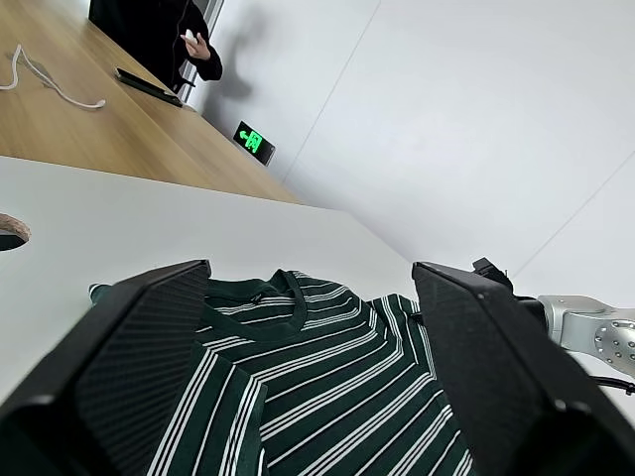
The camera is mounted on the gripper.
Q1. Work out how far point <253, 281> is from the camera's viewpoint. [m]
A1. About 0.339 m from the camera.

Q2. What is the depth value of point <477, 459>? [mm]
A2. Its depth is about 65 mm.

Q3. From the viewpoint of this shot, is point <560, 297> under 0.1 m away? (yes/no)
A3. No.

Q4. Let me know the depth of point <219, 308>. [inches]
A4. The camera is 11.1 in from point <219, 308>.

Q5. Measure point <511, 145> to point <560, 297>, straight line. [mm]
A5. Close to 594 mm.

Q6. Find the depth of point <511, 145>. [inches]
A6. Its depth is about 31.1 in.

